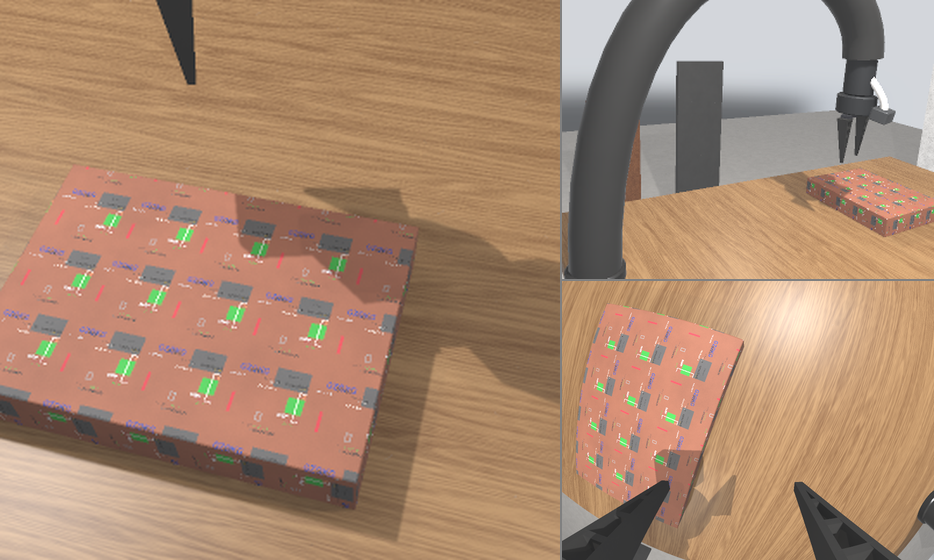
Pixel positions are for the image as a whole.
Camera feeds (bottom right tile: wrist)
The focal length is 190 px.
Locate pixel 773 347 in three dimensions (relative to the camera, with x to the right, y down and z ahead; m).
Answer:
(0.030, -0.087, 0.215)

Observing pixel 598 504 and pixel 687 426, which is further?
pixel 598 504

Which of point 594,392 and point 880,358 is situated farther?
point 880,358

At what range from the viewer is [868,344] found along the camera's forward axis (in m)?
0.214

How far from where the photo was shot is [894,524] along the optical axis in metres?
0.285

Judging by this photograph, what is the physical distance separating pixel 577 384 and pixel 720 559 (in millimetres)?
386

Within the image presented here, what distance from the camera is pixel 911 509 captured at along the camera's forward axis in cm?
28.0

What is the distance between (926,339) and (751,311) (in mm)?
307

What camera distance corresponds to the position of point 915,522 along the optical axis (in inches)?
11.45

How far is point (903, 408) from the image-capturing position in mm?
233

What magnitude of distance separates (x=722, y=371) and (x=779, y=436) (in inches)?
4.30

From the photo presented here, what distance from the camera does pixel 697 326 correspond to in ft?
0.560

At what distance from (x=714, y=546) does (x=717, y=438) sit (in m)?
0.200

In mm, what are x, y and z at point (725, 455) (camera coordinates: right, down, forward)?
(-29, 45, 241)

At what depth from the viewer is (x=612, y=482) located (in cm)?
20.5

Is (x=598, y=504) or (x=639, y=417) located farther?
(x=598, y=504)

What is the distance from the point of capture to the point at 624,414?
18.7 centimetres
